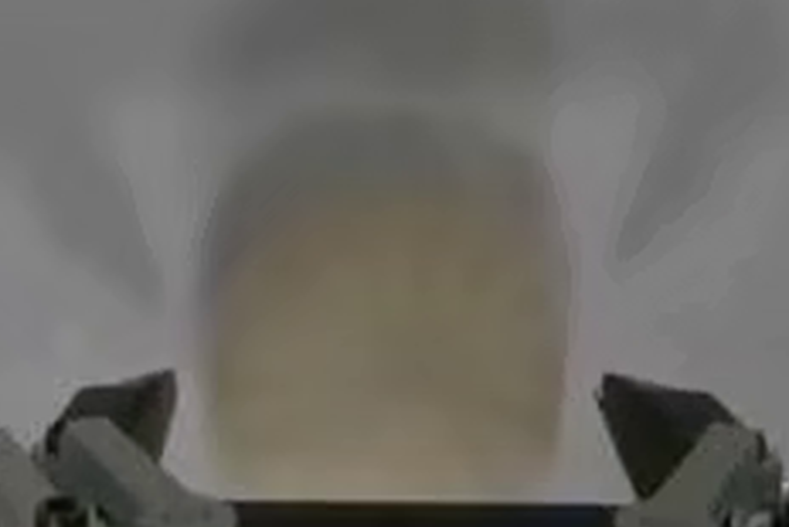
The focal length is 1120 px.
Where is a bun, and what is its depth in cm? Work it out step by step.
Pixel: (385, 300)
Endpoints: (198, 302), (569, 302)
Size in pixels = 569 - 198 = 371 px
Real size ≈ 8.6 cm
Distance from the camera = focal length · real size / size in pixels = 1120 · 8.6 / 371 = 26.0 cm
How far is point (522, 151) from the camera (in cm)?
25.8
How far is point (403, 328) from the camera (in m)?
0.256
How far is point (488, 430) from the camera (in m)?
0.259
